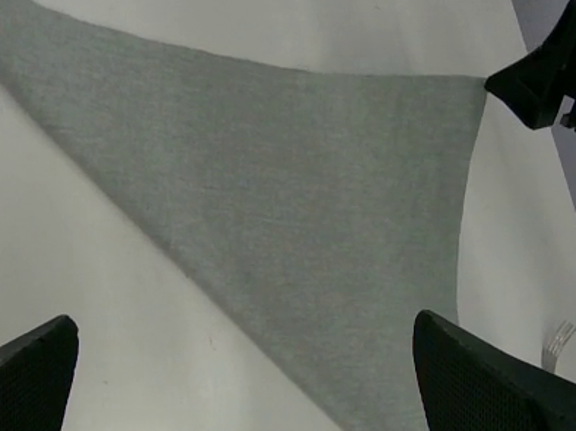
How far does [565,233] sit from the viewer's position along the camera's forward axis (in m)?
0.757

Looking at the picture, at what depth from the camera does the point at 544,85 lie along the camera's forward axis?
47.4 centimetres

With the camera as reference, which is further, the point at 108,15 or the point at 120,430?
the point at 108,15

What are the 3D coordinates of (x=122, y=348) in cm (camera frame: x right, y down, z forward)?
(-11.4, 9.2, 38.3)

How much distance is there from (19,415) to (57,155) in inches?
12.53

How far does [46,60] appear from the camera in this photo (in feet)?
1.334

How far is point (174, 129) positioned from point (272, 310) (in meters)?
0.165

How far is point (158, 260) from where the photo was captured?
0.416m

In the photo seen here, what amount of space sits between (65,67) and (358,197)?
286mm

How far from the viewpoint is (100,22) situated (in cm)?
44.4

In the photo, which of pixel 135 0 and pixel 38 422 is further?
pixel 135 0

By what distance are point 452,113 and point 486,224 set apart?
0.134m

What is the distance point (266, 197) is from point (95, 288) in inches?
6.64

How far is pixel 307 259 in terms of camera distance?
1.635ft

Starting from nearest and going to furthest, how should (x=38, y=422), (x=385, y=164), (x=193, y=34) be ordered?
(x=38, y=422) → (x=193, y=34) → (x=385, y=164)

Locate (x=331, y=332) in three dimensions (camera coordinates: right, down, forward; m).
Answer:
(0.037, 0.101, 0.491)

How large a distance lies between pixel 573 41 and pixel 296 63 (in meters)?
0.233

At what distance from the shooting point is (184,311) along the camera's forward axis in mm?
418

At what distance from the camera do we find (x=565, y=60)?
0.454 meters

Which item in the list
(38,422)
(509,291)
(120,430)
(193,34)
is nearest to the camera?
(38,422)

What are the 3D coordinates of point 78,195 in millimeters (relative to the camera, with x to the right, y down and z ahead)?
(-147, -14, 394)

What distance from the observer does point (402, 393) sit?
1.707 ft

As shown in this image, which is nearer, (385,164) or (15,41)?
(15,41)
